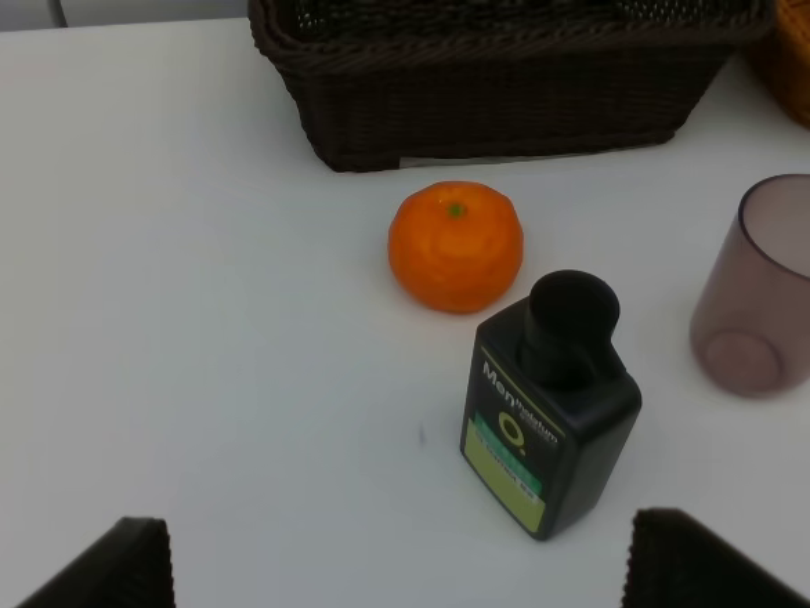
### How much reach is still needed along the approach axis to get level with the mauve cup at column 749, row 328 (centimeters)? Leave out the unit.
25.8

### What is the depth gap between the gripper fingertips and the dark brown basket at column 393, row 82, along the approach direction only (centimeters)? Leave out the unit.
38.8

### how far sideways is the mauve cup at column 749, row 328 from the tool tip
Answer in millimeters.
171 to the right

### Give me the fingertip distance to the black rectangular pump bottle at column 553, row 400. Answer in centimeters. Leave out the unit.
20.2

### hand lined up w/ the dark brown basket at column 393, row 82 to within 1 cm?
No.

